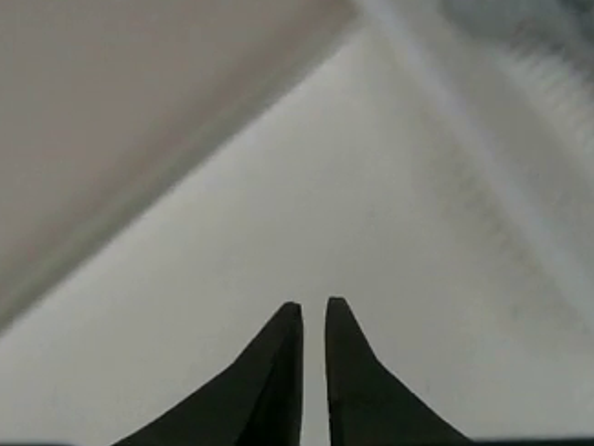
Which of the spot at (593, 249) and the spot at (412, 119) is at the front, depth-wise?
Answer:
The spot at (593, 249).
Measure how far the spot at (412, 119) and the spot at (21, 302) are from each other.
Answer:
Roughly 347 mm.
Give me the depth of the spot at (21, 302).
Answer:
Roughly 581 mm.
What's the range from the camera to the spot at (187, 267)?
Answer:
Roughly 496 mm.
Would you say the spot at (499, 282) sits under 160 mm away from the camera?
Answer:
No.
